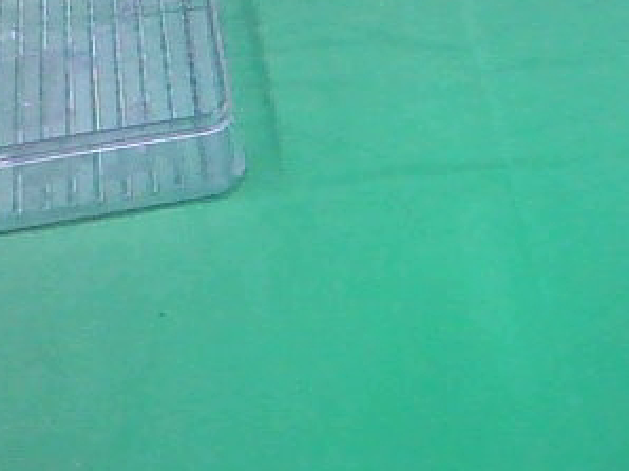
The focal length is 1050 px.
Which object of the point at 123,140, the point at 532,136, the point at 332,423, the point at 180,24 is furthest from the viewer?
the point at 180,24

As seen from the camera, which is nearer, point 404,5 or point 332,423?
point 332,423

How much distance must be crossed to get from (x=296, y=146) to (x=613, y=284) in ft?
0.476

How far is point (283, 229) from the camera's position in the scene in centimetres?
42.3

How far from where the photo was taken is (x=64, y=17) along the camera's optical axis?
0.517m

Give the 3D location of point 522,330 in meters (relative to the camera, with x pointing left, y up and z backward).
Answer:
(-0.076, -0.035, -0.382)

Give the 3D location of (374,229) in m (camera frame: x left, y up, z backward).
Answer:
(-0.024, 0.003, -0.418)

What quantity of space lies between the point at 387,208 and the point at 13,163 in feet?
0.461

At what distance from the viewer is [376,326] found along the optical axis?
38.9cm

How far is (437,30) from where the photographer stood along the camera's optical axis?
0.488 m

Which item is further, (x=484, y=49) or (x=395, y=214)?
(x=484, y=49)

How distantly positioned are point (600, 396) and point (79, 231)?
0.214 m

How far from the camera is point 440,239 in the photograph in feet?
1.351

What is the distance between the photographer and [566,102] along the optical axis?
45.1cm

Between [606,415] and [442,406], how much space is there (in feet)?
0.188

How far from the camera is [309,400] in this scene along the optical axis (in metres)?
0.373

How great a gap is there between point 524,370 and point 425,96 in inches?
5.69

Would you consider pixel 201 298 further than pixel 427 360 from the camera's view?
Yes

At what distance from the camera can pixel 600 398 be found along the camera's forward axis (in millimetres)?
360

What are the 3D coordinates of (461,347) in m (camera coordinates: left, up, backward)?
(-0.053, -0.041, -0.380)

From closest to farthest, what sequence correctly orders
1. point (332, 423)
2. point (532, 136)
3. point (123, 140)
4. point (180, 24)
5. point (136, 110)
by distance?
point (332, 423) → point (123, 140) → point (532, 136) → point (136, 110) → point (180, 24)

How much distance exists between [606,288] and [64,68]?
26.2 centimetres

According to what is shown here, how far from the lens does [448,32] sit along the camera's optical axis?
0.486 meters
